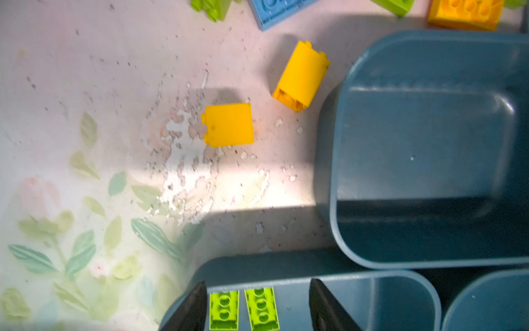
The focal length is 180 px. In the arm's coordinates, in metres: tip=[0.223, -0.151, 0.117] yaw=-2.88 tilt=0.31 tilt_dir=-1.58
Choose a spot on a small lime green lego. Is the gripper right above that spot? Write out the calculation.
Small lime green lego: pixel (259, 298)
Spot straight below the gripper: (247, 211)
Offset right in the picture ≈ 0.012 m
Offset up in the picture ≈ -0.081 m
Picture right, in the arm's axes = (cos(yaw), sin(yaw)) = (cos(-2.88), sin(-2.88)) = (-0.966, -0.259)
Picture up, in the arm's axes = (-sin(yaw), cos(yaw)) = (0.259, -0.966)
Move = offset right × picture right + offset up × picture up = 0.012 × (-0.966, -0.259) + (-0.081) × (0.259, -0.966) = (-0.033, 0.075) m
New position = tip + move = (0.223, -0.151) + (-0.033, 0.075) = (0.190, -0.076) m
Length of the move = √((-0.033)² + 0.075²) = 0.082 m
Lined up (within 0.02 m)? 0.082 ≥ 0.02, so no
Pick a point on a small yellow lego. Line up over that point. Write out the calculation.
Small yellow lego: pixel (474, 15)
Spot straight below the gripper: (247, 211)
Offset right in the picture ≈ 0.215 m
Offset up in the picture ≈ 0.180 m
Picture right, in the arm's axes = (cos(yaw), sin(yaw)) = (cos(-2.88), sin(-2.88)) = (-0.966, -0.259)
Picture up, in the arm's axes = (-sin(yaw), cos(yaw)) = (0.259, -0.966)
Move = offset right × picture right + offset up × picture up = 0.215 × (-0.966, -0.259) + 0.180 × (0.259, -0.966) = (-0.161, -0.230) m
New position = tip + move = (0.223, -0.151) + (-0.161, -0.230) = (0.062, -0.381) m
Length of the move = √((-0.161)² + (-0.230)²) = 0.281 m
Lined up to begin with (within 0.02 m)? 0.281 ≥ 0.02, so no
